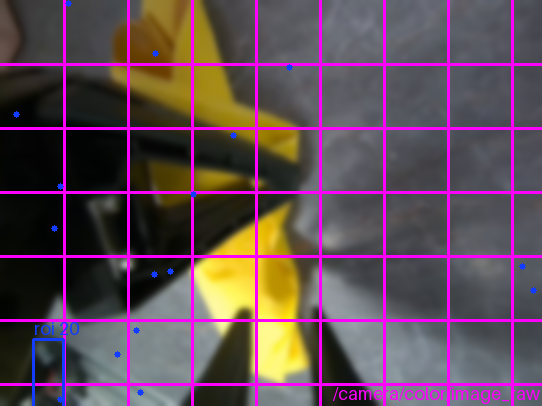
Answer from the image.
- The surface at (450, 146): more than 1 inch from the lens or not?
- yes
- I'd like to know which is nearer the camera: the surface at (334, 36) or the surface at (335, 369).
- the surface at (335, 369)
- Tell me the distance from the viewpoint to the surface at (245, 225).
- approx. 3.8 inches
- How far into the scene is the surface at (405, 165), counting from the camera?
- approx. 3.4 inches
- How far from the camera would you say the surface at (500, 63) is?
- approx. 2.6 inches
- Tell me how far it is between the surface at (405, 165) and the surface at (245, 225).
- approx. 2.7 inches
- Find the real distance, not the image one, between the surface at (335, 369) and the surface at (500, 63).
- approx. 3.9 inches
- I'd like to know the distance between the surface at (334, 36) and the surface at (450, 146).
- approx. 2.3 inches
